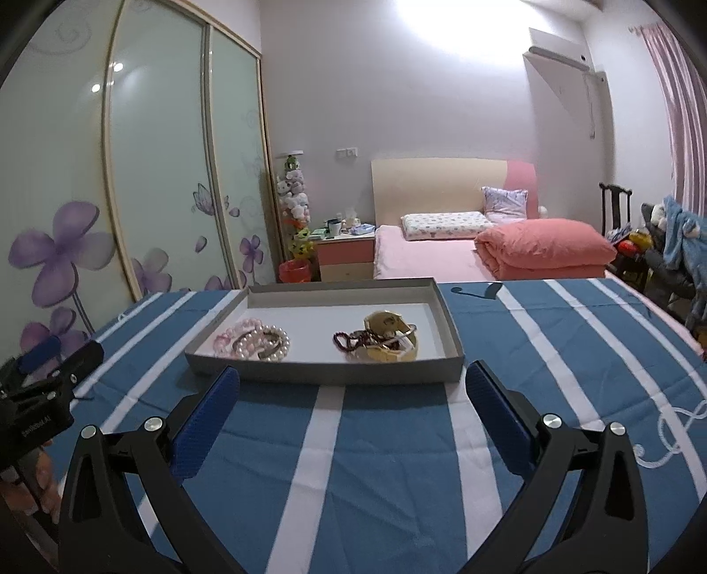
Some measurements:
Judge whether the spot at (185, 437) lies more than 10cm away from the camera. no
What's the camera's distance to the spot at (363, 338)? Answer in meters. 0.313m
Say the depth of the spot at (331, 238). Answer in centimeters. 207.2cm
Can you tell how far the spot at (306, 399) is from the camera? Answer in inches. 10.3in
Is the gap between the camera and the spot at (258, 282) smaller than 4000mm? yes
